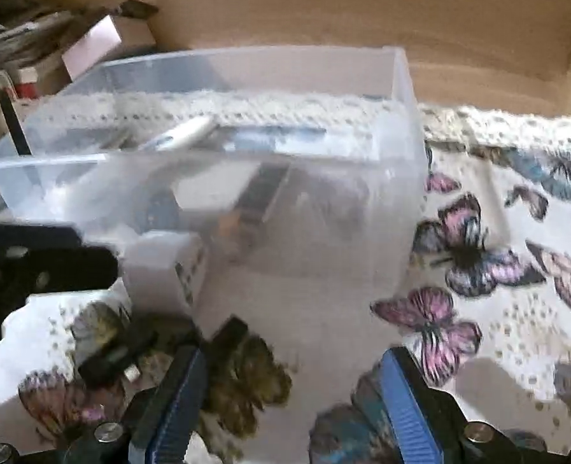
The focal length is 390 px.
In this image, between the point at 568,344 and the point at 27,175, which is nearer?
the point at 568,344

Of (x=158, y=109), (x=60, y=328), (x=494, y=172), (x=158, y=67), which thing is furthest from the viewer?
(x=158, y=109)

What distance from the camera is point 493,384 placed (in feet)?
0.475

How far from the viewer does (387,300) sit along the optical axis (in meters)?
0.188

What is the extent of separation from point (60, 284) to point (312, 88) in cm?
24.8

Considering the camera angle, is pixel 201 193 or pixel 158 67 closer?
pixel 201 193

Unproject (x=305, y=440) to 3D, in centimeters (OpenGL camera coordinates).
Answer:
(0.8, -8.1, -13.9)

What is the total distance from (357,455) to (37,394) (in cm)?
15.2

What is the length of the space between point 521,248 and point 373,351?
0.115 m

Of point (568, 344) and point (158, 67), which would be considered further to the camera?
point (158, 67)

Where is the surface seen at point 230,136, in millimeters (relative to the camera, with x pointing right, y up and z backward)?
(-45, 78, -313)

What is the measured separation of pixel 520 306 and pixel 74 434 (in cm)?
22.4

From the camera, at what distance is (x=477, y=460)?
2.45 inches

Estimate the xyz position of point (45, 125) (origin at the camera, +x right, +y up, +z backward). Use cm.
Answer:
(-17.6, 8.2, -24.5)

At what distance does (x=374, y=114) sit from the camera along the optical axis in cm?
30.9

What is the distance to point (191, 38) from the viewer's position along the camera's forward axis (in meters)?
0.371

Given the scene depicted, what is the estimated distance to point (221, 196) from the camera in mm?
173

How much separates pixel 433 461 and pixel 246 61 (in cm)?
28.7

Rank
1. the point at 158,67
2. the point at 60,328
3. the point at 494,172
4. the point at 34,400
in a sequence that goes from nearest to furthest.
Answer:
the point at 34,400
the point at 60,328
the point at 494,172
the point at 158,67

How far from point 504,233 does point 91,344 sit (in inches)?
9.46

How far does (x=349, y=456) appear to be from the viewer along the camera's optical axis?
0.434 feet

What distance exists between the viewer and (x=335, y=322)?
0.592 feet

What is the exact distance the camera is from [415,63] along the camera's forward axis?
13.68 inches
